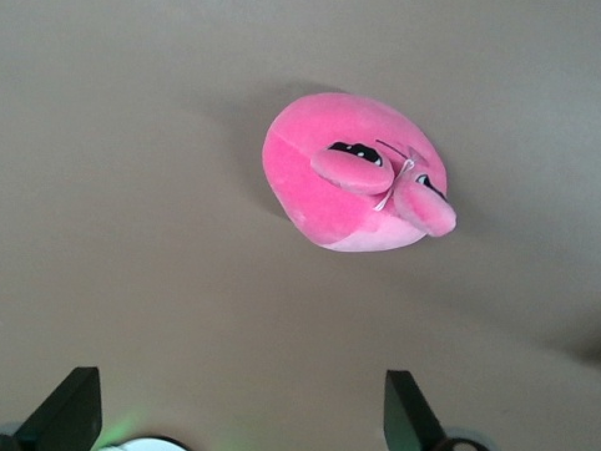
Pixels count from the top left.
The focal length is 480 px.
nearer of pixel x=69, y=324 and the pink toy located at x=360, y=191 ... pink toy located at x=360, y=191
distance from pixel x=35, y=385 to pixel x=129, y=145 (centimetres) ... 37.5
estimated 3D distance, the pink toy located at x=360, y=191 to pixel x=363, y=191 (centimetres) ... 0.2
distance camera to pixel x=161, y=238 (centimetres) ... 55.7
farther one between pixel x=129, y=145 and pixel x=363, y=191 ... pixel x=129, y=145
